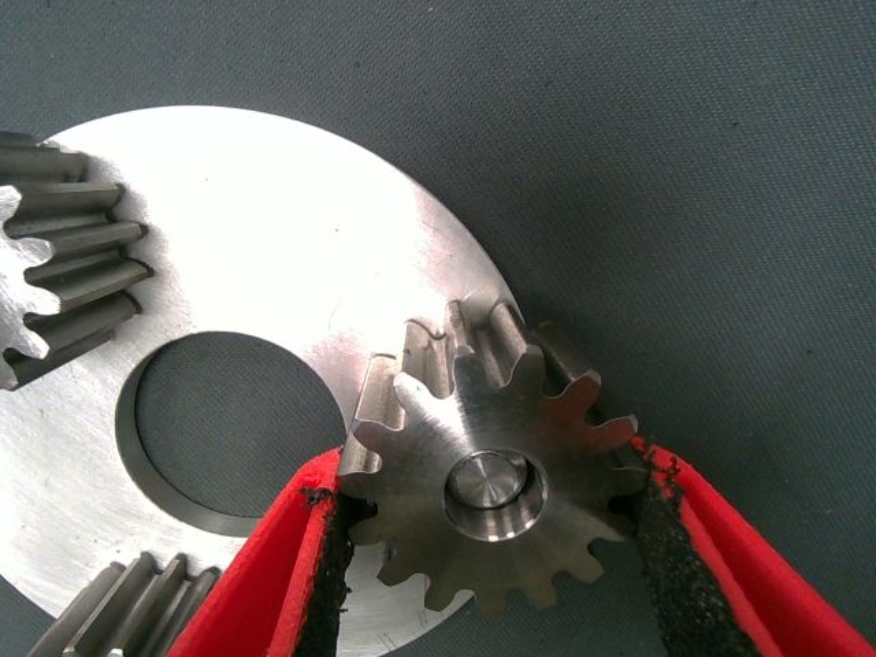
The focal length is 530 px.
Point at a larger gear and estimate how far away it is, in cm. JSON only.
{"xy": [487, 475], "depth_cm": 8.3}
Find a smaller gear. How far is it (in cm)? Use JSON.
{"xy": [65, 270], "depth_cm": 8.7}
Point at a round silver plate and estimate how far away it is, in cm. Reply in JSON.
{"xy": [290, 240], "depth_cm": 10.4}
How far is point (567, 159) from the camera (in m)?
0.11
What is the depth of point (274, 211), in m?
0.10
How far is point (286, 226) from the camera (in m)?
0.10
